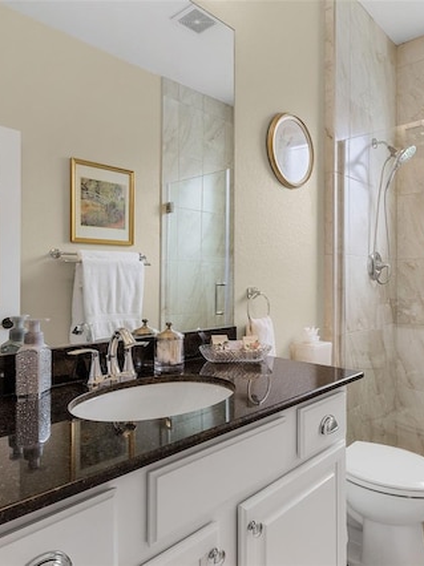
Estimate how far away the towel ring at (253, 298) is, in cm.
177.1
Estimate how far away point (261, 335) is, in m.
1.72
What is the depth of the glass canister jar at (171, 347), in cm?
132.0
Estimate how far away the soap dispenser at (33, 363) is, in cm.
100.7
